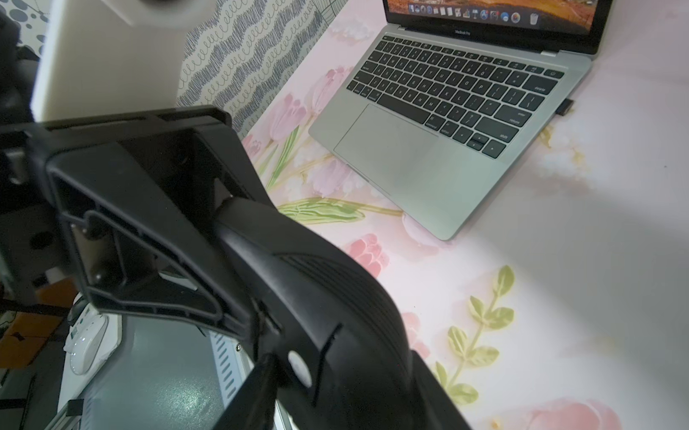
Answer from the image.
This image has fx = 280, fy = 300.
Relative to the camera, pixel (237, 13) sits at a depth of 54.8cm.
Pixel (337, 156) appears at a camera distance of 42.6cm.
Pixel (328, 8) is at a depth of 63.2cm.
Along the camera's viewing axis, pixel (545, 99) is 28.0cm out.
Seen from the camera, pixel (100, 346) lies at a depth of 60.8cm.
Pixel (261, 134) is at a depth of 59.4cm.
